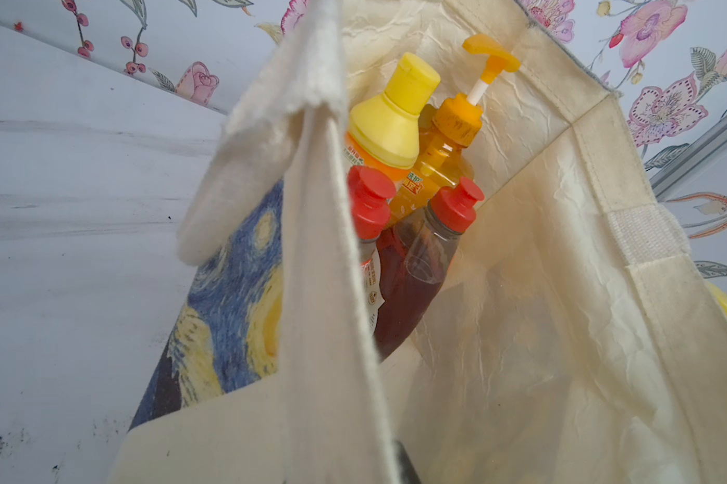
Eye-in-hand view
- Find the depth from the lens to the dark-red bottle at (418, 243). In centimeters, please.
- 23.1 centimeters
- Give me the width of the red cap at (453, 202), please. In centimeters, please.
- 3.0 centimeters
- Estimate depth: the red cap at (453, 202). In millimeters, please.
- 217 millimeters
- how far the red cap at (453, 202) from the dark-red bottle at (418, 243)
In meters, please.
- 0.033 meters
